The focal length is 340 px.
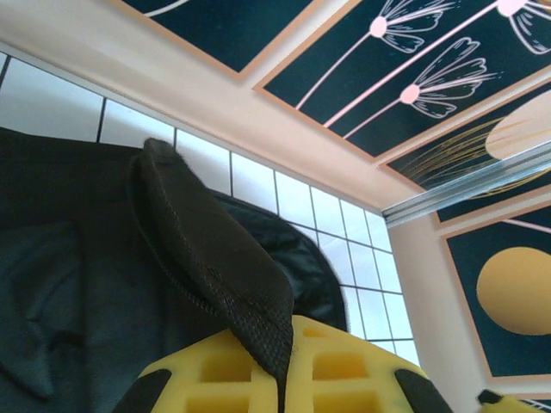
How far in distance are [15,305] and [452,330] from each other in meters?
0.821

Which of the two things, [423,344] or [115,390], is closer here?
[115,390]

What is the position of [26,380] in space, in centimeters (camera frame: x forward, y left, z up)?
(25.6, 18.8, -13.1)

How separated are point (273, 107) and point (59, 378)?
0.428 meters

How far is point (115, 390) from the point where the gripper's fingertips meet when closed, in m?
0.263

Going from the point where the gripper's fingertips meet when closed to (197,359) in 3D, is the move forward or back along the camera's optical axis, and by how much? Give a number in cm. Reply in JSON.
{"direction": "back", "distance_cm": 2.5}

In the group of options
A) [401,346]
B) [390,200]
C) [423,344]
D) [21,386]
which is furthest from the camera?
[390,200]

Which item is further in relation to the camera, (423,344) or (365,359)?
(423,344)

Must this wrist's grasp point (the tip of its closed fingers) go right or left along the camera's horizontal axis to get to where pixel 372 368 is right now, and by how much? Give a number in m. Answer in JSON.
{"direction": "right", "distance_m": 0.018}

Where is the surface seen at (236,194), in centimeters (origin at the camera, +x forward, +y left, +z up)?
(53.3, 5.9, 2.3)

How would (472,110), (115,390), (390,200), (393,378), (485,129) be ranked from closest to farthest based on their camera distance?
(393,378) → (115,390) → (472,110) → (485,129) → (390,200)

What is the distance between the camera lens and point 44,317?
0.929 feet

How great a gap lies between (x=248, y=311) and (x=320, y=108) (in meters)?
0.511

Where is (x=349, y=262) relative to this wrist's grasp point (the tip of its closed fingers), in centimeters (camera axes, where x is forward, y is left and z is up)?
(59.8, -15.3, -7.6)

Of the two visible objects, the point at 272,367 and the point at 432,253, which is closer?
the point at 272,367

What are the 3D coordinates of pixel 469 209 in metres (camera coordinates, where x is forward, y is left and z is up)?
(0.811, -0.469, -0.003)

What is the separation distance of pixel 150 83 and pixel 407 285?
29.28 inches

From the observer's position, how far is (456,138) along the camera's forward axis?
657mm

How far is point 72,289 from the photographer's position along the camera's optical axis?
305mm

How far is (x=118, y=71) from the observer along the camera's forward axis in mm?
436

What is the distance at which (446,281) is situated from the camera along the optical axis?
0.811m

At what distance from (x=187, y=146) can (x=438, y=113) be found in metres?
0.424

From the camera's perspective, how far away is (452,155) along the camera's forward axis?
2.337 ft

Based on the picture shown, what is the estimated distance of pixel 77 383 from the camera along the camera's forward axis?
27.5 cm

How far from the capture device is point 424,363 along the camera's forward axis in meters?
0.764

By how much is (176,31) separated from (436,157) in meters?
0.569

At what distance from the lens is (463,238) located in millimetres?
806
